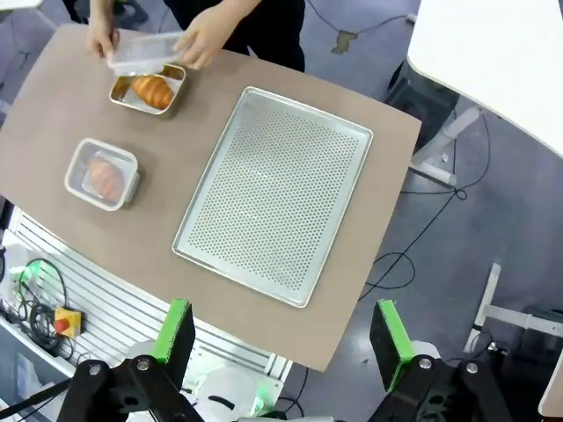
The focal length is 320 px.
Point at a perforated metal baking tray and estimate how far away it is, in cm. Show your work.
Position in the image: (273, 193)
Edge pixels: (237, 281), (308, 106)
Apparent size = √((308 − 237)² + (281 − 106)²) = 189 px
Physical size ≈ 40.9 cm
Distance = focal length × physical size / apparent size = 320 × 40.9 / 189 = 69.2 cm
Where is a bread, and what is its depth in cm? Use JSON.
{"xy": [154, 90], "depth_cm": 66.2}
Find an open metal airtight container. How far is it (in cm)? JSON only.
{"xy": [123, 96], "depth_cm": 70.6}
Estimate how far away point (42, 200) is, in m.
0.693
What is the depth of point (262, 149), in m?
0.676
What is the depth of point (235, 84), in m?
0.699
